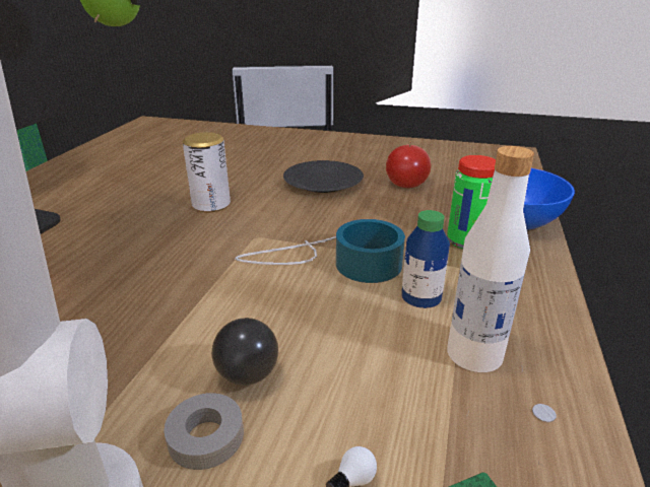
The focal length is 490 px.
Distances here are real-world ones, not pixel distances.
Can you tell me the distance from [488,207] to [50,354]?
36.3 cm

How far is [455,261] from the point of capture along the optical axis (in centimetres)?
70.8

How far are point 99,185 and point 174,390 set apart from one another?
588 millimetres

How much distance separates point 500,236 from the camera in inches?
17.50

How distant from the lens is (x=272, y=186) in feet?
3.08

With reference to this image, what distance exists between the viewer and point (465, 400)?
486 millimetres

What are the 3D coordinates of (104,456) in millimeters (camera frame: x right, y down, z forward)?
(-175, 168, 390)

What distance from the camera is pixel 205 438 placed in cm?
42.3

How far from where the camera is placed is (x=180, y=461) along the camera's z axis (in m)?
0.42

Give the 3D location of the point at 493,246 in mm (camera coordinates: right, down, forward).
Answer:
(153, 2, 448)

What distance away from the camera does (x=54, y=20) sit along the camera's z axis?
243.7 cm

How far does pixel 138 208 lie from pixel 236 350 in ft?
1.60

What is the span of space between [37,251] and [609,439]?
0.48 m

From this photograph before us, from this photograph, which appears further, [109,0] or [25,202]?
[109,0]

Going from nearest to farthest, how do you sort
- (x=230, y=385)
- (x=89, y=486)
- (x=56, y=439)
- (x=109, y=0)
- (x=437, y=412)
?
1. (x=56, y=439)
2. (x=89, y=486)
3. (x=437, y=412)
4. (x=230, y=385)
5. (x=109, y=0)

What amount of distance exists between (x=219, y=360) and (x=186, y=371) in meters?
0.07

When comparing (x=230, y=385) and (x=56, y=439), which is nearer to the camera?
(x=56, y=439)

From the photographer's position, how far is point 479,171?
0.67m

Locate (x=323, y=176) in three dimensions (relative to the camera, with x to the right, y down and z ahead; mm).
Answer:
(-3, -133, 972)

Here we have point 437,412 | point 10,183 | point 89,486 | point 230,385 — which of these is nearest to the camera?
point 10,183

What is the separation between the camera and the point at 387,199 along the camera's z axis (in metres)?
0.89

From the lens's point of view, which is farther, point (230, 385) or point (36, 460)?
point (230, 385)

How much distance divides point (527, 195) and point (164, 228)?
612mm
